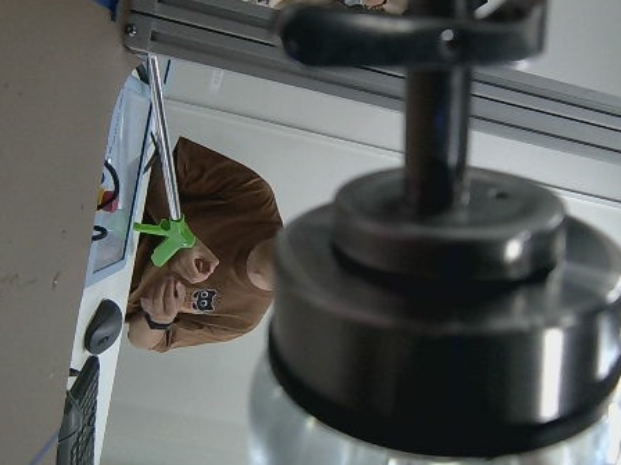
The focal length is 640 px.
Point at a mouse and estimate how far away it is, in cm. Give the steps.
Pixel: (103, 330)
Edges: (91, 353), (116, 305)
Apparent size = √((116 - 91)² + (353 - 305)²) = 54 px
True size ≈ 8.8 cm
Distance from the camera = focal length × true size / apparent size = 640 × 8.8 / 54 = 104.3 cm
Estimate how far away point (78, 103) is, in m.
0.48
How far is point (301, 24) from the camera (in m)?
0.15
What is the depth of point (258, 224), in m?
1.66
